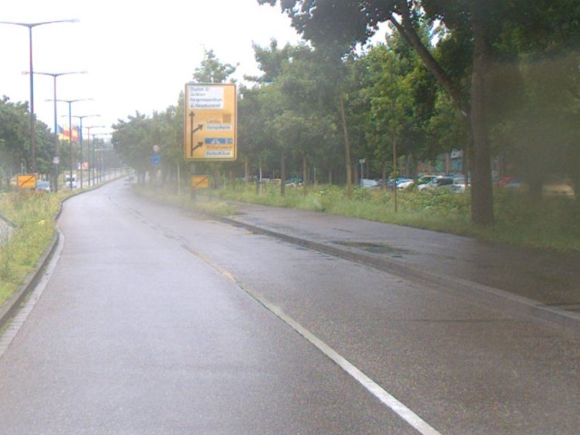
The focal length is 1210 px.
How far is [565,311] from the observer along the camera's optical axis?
14.3m

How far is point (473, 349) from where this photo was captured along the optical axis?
1181 centimetres

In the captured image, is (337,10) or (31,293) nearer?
(31,293)

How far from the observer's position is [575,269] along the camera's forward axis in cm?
1922

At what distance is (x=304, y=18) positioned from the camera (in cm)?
3213

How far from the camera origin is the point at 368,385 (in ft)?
31.1

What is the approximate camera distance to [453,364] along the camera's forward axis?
1069 cm

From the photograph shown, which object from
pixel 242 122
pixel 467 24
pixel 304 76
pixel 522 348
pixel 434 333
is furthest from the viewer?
pixel 242 122

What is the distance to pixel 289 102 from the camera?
60.1 meters

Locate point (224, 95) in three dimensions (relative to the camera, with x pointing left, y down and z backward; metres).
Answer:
(3.74, -6.71, -69.63)

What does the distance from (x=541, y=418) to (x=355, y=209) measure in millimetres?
37408

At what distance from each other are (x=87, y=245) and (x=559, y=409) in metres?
19.3

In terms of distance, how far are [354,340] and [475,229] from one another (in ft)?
61.1

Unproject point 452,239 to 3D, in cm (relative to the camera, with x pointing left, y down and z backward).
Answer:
(-362, 48, -2794)

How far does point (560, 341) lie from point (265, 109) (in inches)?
1903

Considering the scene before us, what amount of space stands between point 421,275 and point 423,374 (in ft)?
32.2

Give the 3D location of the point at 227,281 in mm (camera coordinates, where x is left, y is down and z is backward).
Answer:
(953, 922, -18524)

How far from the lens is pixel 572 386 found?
31.9ft

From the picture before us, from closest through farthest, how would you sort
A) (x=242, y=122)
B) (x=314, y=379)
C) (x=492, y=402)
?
(x=492, y=402) → (x=314, y=379) → (x=242, y=122)

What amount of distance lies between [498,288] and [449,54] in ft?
58.3

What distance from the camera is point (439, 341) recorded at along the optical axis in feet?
40.0

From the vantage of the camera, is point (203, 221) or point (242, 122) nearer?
point (203, 221)

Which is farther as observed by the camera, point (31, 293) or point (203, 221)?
point (203, 221)
